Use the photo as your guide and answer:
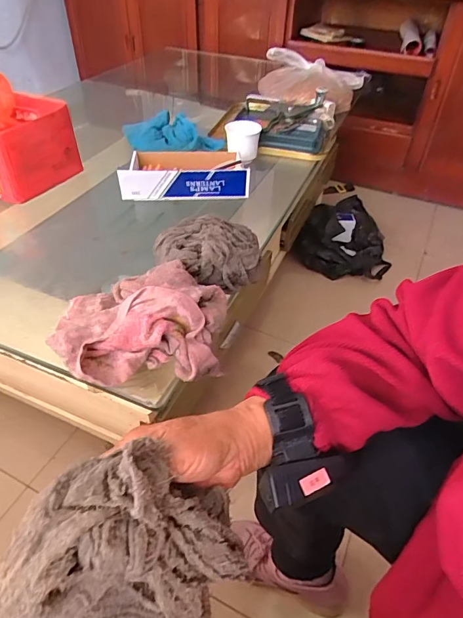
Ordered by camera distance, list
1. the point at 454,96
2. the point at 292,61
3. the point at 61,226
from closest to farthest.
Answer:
the point at 61,226, the point at 292,61, the point at 454,96

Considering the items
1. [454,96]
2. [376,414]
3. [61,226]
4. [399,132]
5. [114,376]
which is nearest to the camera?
[376,414]

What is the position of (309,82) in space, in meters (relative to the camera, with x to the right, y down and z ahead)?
(0.200, -0.577, 1.061)

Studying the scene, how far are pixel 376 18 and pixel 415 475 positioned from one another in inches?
73.55

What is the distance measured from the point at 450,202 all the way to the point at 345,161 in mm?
418

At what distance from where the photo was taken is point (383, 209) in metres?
1.61

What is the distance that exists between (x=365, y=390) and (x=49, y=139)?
64.8cm

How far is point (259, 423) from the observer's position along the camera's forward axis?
32.8 cm

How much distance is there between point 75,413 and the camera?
2.580 ft

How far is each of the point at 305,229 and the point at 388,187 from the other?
57.8 cm

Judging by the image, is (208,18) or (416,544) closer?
(416,544)

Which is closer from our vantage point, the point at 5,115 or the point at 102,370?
the point at 102,370

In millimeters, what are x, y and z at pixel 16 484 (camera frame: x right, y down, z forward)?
(-420, 342, 812)

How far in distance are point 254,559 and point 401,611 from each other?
33.7 cm

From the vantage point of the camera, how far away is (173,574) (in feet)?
0.86

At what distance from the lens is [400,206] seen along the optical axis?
1.60 m

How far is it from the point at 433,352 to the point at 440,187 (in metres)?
1.45

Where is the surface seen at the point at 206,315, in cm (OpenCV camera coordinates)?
(-2.8, 0.8, 48.1)

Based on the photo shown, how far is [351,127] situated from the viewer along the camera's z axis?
5.139ft

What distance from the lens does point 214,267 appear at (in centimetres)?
55.3

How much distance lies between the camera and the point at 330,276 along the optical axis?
1292mm

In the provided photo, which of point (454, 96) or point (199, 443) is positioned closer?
point (199, 443)

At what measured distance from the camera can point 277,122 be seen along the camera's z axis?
91.8 cm
